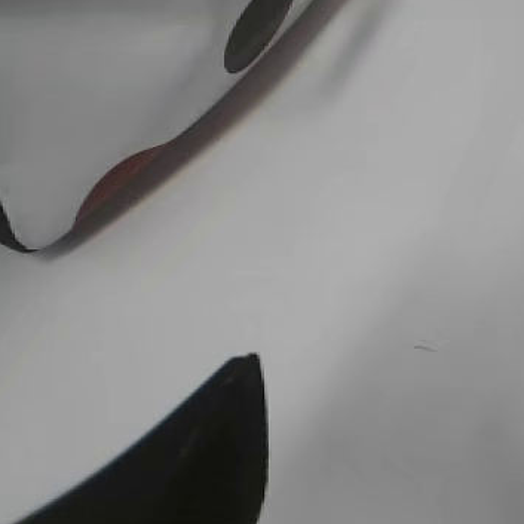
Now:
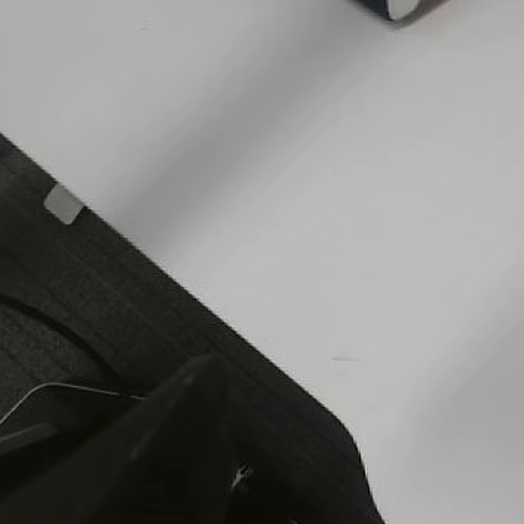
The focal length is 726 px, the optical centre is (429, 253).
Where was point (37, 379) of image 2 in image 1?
out of view
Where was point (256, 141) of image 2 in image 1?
out of view
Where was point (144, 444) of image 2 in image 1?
on the gripper
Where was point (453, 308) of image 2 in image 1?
out of view
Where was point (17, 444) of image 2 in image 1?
out of view
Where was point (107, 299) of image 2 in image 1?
out of view
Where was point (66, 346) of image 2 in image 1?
out of view
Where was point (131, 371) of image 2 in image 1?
out of view
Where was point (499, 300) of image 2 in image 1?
out of view
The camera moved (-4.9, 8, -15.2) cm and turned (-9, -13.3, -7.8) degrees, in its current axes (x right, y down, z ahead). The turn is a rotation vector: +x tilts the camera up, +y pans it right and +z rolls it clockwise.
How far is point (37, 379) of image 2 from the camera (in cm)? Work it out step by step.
Match in image 1: out of view, so can't triangulate
Depth by eye: about 111.9 cm
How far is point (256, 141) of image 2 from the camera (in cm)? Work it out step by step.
Match in image 1: out of view, so can't triangulate
Depth by eye: about 41.9 cm
